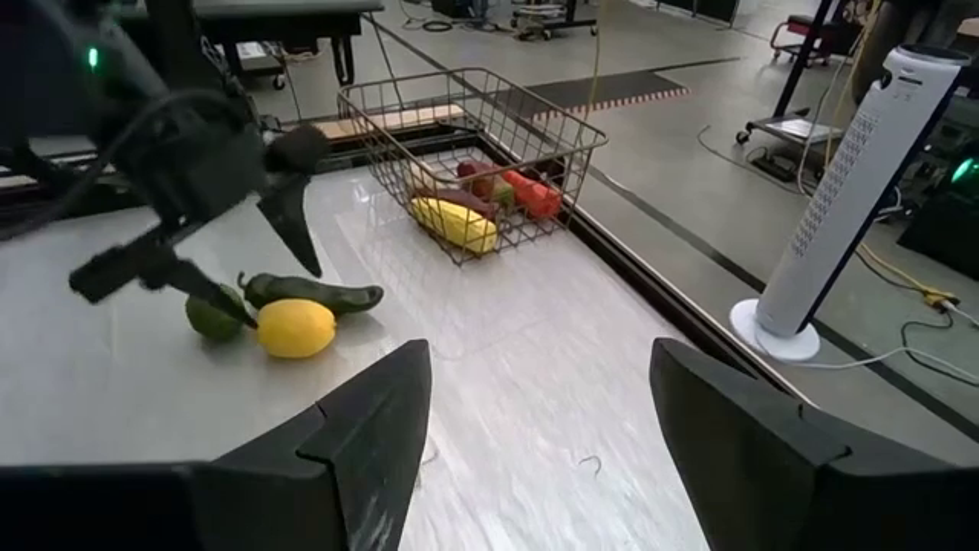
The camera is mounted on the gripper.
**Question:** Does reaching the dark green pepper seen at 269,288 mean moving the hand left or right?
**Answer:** left

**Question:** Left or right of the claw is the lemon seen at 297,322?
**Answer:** I'd say left.

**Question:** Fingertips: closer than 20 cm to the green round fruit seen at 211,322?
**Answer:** no

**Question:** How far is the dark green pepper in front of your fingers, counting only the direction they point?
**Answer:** 32.9 cm in the pointing direction.

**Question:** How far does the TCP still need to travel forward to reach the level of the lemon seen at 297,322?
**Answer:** 28.4 cm in the pointing direction.

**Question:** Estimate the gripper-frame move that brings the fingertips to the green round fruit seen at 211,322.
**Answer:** You'd move 26.2 cm left, 13.4 cm down and 29.7 cm forward.

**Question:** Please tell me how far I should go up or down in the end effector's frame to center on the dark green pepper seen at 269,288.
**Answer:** It's 11.5 cm down in the gripper's frame.

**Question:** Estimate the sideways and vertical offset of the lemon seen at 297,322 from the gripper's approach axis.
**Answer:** The in-plane displacement from the gripper axis to the lemon seen at 297,322 amounts to 18.0 cm left and 12.8 cm down.

